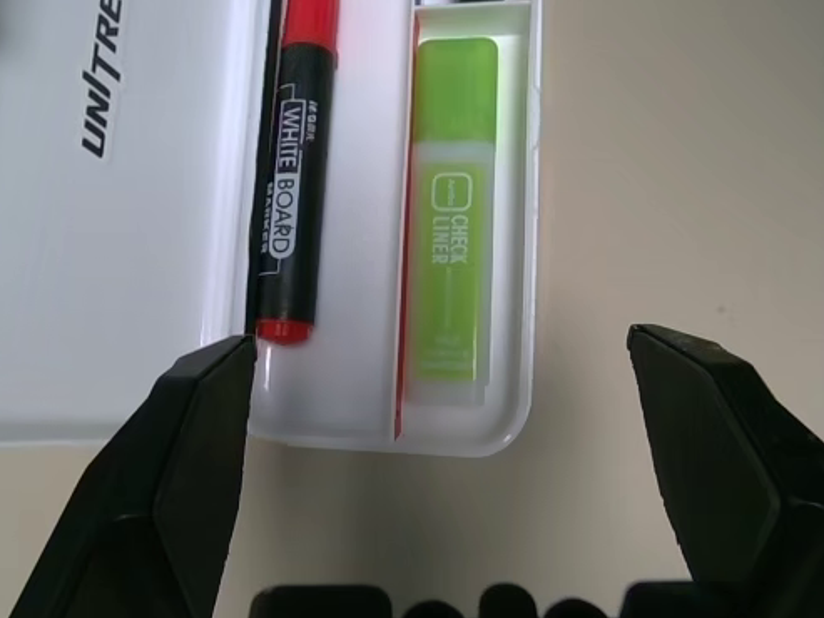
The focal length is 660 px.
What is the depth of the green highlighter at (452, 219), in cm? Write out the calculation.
Real span: about 11.3 cm
Endpoints: (446, 405), (458, 39)
Span in the image = sqrt((458 - 446)^2 + (405 - 39)^2) = 366 px
Distance = focal length * real span / span in the image = 660 * 11.3 / 366 = 20.4 cm
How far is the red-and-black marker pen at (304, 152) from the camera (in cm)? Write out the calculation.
Real span: about 1.6 cm
Endpoints: (273, 150), (326, 154)
Span in the image = sqrt((326 - 273)^2 + (154 - 150)^2) = 53 px
Distance = focal length * real span / span in the image = 660 * 1.6 / 53 = 19.9 cm
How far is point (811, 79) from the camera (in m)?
0.20
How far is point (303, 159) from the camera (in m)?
0.20
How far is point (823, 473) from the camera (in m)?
0.08
